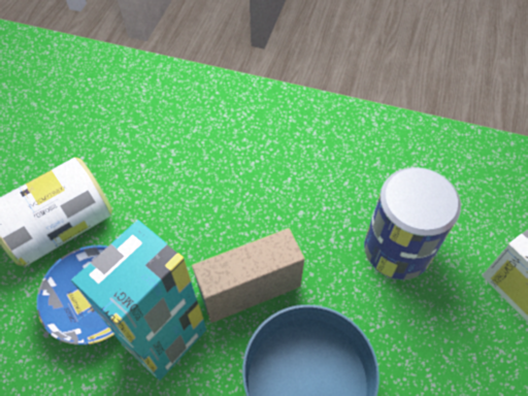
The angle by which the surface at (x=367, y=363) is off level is 87°.
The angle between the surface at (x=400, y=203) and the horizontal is 0°.
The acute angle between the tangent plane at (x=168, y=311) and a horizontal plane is 90°.
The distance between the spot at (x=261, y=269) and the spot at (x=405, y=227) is 13.8 cm.
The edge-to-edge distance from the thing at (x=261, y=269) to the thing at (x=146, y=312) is 0.8 cm.
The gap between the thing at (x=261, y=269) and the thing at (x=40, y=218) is 12.7 cm.
